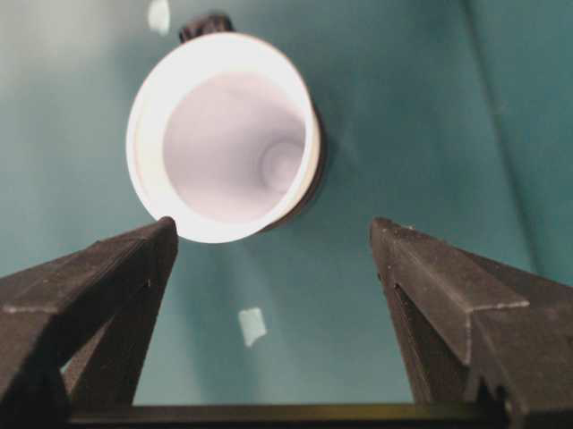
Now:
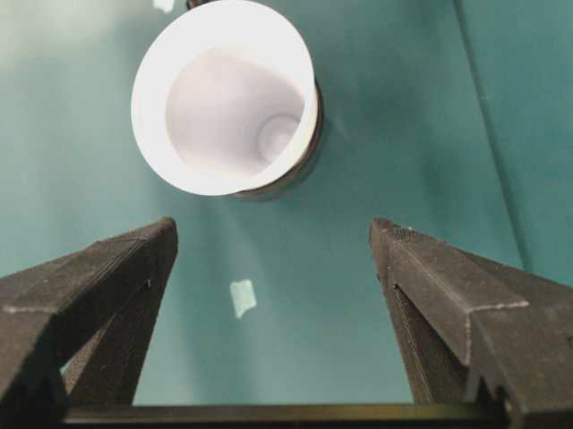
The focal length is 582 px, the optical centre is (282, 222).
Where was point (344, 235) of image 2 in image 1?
[354, 260]
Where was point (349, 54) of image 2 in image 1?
[354, 71]
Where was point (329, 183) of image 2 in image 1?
[337, 206]
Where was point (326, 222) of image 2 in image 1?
[335, 247]
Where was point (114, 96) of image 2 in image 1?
[113, 123]
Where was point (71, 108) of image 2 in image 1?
[70, 136]
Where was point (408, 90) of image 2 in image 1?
[417, 106]
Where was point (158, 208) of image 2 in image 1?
hidden
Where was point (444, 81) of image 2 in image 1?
[455, 96]
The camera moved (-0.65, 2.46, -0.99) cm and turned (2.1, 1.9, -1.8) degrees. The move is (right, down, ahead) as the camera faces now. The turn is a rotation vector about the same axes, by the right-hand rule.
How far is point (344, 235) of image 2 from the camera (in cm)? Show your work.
Same point in image 1: (354, 260)
Lens distortion: small
Without the rotation = (354, 260) rotated by (-2.1, -1.9, 1.8) degrees = (333, 283)
Parallax in y = 283 - 235 = 48 px
Pixels from centre = 283 - 222 = 61 px
Depth = (focal length × move down - pixels from centre × move ahead) / parallax = (582 × 2.46 - 61 × (-0.99)) / 48 = (1431.72 - (-60.39)) / 48 = 1492.11 / 48 = 31.1 cm
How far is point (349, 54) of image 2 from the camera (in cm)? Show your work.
Same point in image 1: (354, 71)
Lens distortion: small
Without the rotation = (354, 71) rotated by (-2.1, -1.9, 1.8) degrees = (338, 96)
Parallax in y = 96 - 54 = 42 px
Pixels from centre = 96 - 222 = -126 px
Depth = (focal length × move down - pixels from centre × move ahead) / parallax = (582 × 2.46 - (-126) × (-0.99)) / 42 = (1431.72 - 124.74) / 42 = 1306.98 / 42 = 31.1 cm
